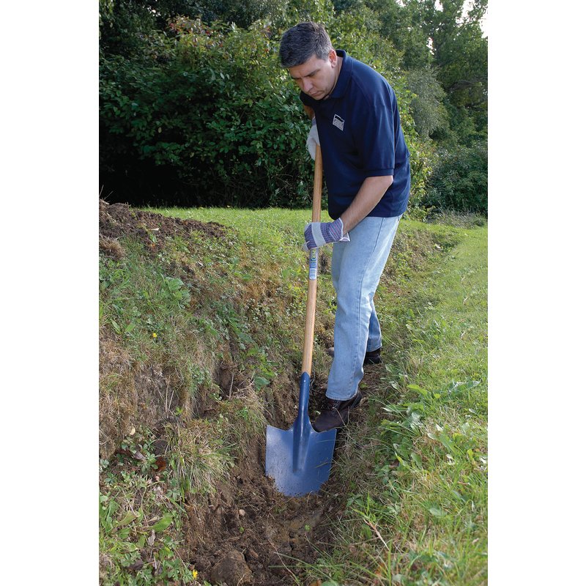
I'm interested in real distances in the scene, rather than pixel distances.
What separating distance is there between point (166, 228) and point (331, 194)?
4.94 feet

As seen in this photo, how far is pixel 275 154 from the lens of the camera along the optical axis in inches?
314

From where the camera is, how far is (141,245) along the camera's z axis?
12.0 feet

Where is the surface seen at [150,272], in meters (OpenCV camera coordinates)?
(-0.95, -0.14, 3.42)

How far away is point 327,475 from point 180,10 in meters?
11.2

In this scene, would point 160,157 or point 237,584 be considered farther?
point 160,157

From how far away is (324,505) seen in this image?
286 cm

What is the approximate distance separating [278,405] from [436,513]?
1.53 meters

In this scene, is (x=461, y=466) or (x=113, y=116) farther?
(x=113, y=116)

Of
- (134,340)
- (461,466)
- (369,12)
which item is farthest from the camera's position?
(369,12)

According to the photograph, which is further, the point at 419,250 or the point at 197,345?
the point at 419,250

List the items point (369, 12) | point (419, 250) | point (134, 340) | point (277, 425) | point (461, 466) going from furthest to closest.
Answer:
point (369, 12) → point (419, 250) → point (277, 425) → point (134, 340) → point (461, 466)

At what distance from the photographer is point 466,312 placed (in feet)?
14.9

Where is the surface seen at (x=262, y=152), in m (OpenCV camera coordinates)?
(-0.45, -2.09, 7.62)

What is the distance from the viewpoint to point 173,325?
311 cm

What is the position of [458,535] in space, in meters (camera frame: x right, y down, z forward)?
(0.63, 0.92, 1.94)

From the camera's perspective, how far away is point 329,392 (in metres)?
3.38

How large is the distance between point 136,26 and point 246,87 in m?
3.98

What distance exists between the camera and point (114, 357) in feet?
8.54

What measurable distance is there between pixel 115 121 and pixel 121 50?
9.42ft

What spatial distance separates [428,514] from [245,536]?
99 cm

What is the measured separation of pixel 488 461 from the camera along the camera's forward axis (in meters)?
2.02

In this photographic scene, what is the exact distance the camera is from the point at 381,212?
3.17 metres
